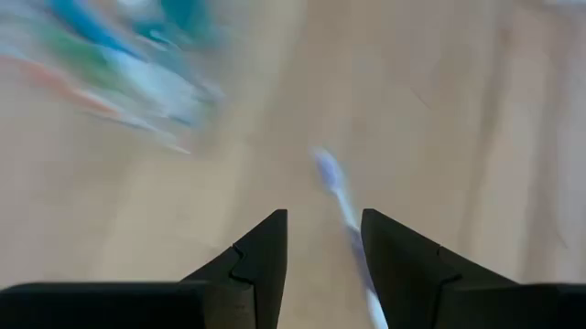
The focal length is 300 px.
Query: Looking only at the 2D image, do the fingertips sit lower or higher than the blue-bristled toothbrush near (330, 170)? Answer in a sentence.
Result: In the 2D image, the fingertips appear lower than the blue-bristled toothbrush near (330, 170).
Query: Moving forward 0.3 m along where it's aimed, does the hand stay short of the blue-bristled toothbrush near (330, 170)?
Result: no
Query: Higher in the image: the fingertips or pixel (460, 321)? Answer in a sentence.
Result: In the image, the fingertips appear higher than pixel (460, 321).
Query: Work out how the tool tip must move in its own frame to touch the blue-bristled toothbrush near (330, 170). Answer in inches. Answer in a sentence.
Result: In gripper coordinates, the offset from the fingertips to the blue-bristled toothbrush near (330, 170) is 0.8 in right, 1.3 in down and 5.6 in forward.
